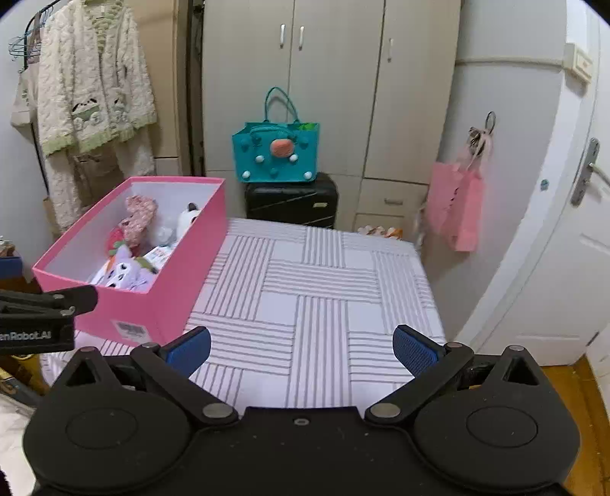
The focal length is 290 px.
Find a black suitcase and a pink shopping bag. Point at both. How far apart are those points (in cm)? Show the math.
Black suitcase: at (292, 200), depth ≈ 100.1 cm
Pink shopping bag: at (456, 202), depth ≈ 86.0 cm
Difference in the image plane ≈ 56.6 cm
Depth difference = 100.1 − 86.0 = 14.1 cm
Distance = √(difference in the image plane² + depth difference²) = √(56.6² + 14.1²) = 58.3 cm
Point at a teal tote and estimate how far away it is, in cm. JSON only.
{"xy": [276, 153], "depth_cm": 89.5}
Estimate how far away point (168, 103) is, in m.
1.008
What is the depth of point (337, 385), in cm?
29.6
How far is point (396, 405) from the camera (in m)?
0.062
